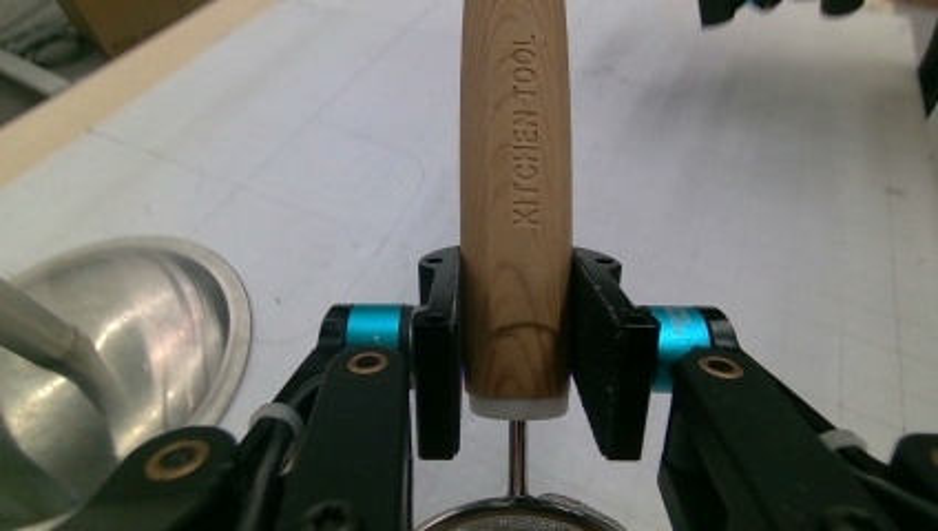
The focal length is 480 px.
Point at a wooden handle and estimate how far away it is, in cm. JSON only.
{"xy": [516, 244], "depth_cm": 8.3}
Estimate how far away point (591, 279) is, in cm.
7.8
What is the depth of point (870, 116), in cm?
32.4
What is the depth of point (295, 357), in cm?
21.9
